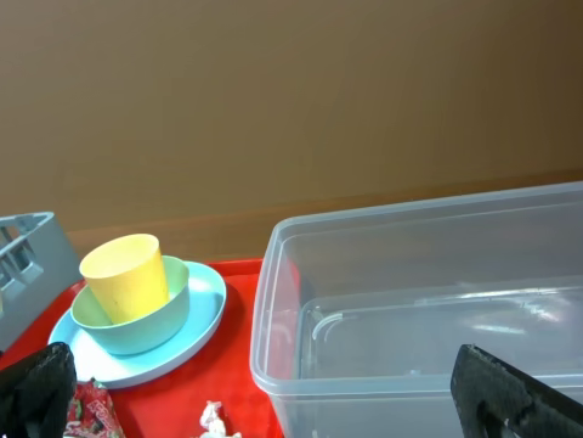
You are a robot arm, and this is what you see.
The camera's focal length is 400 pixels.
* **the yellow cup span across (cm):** 6.5
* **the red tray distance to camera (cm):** 31.6
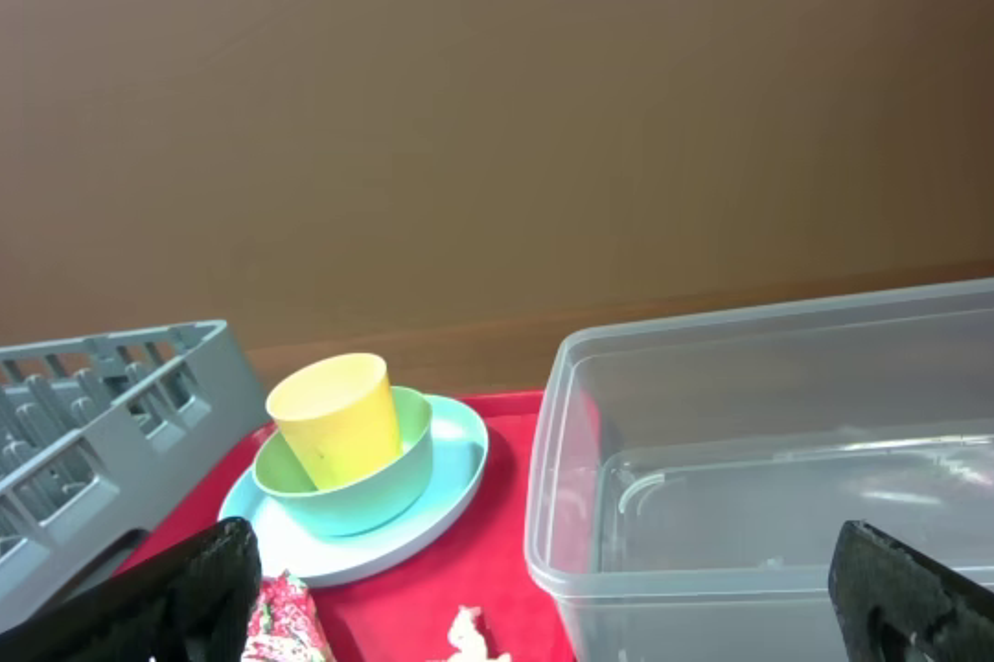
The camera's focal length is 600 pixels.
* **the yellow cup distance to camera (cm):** 35.4
